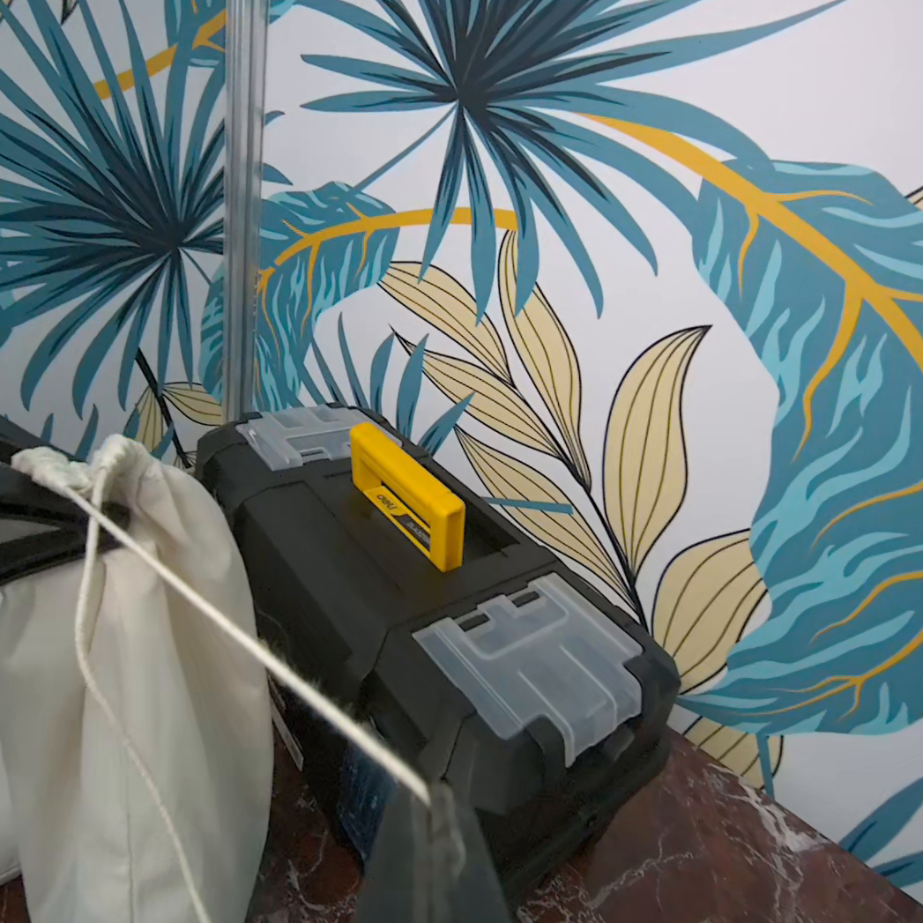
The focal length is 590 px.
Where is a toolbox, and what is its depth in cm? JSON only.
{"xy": [502, 676], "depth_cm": 34.0}
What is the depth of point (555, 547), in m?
0.627
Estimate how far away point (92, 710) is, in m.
0.204
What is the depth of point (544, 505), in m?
0.623
